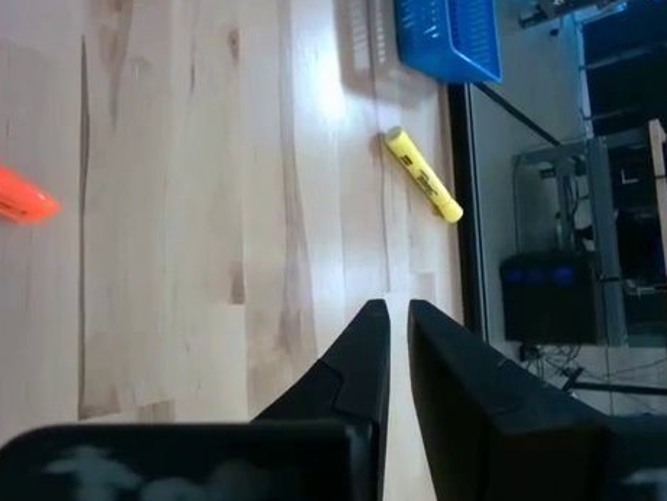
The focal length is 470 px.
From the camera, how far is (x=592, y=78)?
4290 millimetres

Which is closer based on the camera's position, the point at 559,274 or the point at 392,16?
the point at 392,16

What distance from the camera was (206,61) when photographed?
0.265 metres

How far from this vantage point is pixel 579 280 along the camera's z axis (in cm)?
229.3

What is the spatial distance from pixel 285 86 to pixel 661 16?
5.125 m

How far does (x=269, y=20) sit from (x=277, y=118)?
0.064 meters

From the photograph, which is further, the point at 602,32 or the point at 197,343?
the point at 602,32

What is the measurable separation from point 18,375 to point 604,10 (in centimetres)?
542.8

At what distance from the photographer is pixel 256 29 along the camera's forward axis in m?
0.295

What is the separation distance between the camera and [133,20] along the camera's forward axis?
0.234 m

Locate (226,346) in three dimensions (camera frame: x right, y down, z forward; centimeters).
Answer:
(-5.7, 5.1, 25.7)

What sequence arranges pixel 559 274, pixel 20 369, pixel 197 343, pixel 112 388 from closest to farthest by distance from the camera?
pixel 20 369
pixel 112 388
pixel 197 343
pixel 559 274

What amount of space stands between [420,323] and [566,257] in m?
2.552

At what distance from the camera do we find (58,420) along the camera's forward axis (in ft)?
0.639

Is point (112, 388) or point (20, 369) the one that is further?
point (112, 388)

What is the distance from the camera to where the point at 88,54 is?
0.712 ft

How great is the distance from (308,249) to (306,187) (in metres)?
0.042

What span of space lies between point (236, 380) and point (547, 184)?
333.9cm

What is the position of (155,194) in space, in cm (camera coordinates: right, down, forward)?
(-8.6, -2.7, 23.5)

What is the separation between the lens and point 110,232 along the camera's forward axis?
0.712ft

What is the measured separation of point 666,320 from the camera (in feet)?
7.744

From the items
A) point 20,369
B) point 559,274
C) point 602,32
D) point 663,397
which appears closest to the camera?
point 20,369

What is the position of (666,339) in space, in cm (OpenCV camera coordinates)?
(176.2, 47.2, 237.9)
